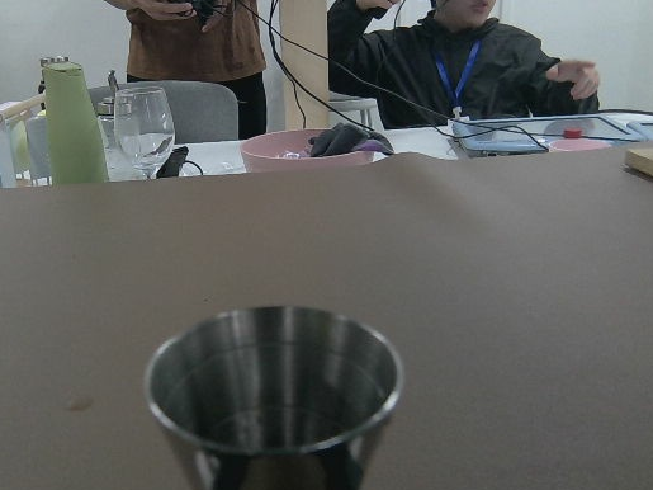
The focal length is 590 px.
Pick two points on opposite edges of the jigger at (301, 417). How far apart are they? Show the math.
Real size ≈ 5.3 cm
Endpoints: (155, 417), (389, 417)
Apparent size = 389 - 155 = 234 px
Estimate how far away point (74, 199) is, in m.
0.629
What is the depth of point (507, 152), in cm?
104.2
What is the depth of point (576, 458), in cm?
23.9
